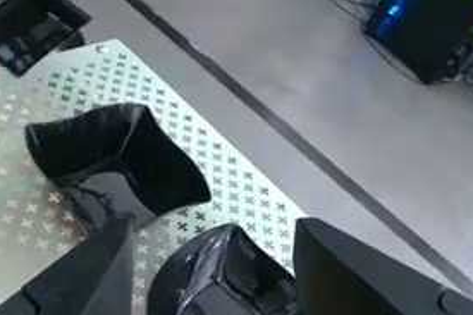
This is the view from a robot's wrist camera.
which way does the wavy plate at <116, 164> move in the image to get to the rounded plate at <222, 312>, up or down?
down
With the gripper camera view in mind, would the wavy plate at <116, 164> be wider than 60 mm?
yes
Given the wavy plate at <116, 164>, is the rounded plate at <222, 312> left or right of it in the image?
right
